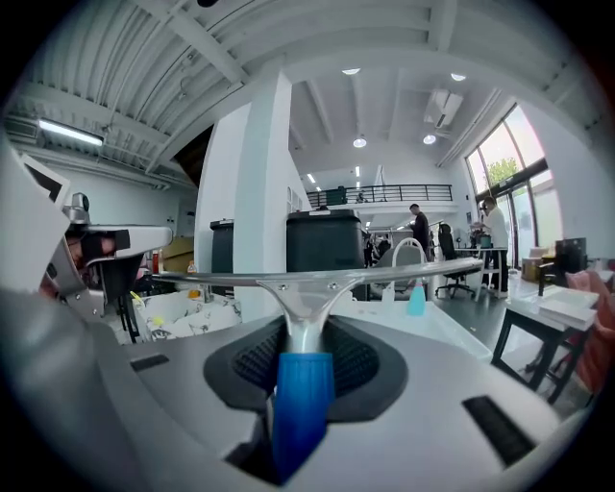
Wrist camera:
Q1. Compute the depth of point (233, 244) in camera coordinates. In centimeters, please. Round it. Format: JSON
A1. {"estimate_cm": 73}

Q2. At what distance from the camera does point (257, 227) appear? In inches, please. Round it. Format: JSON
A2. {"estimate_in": 27}

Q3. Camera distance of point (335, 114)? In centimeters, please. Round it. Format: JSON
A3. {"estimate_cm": 384}

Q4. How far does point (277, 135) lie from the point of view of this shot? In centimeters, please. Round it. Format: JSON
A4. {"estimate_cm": 76}

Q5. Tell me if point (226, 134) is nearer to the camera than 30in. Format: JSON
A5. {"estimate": false}

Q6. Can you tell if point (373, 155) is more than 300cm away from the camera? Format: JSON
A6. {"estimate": true}

